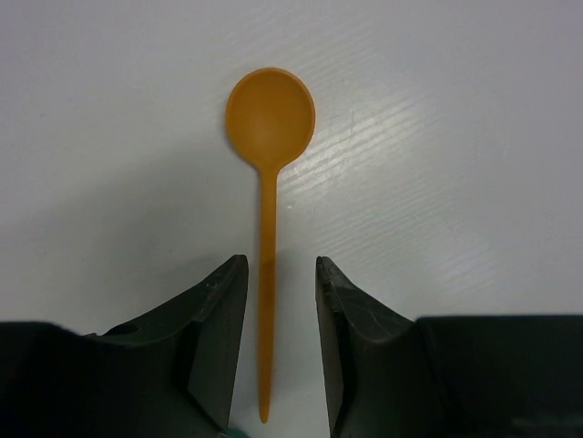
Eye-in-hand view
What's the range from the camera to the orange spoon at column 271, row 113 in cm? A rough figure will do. 16 cm
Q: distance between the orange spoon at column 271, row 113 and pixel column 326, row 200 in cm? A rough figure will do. 5 cm
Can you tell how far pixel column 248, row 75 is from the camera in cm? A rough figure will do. 15 cm
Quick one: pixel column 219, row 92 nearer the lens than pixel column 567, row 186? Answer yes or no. yes
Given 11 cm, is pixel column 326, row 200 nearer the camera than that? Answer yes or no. no
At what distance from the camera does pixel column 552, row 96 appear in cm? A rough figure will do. 18 cm
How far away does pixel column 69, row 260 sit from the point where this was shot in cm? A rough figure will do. 16 cm
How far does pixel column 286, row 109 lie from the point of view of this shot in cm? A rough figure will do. 16 cm
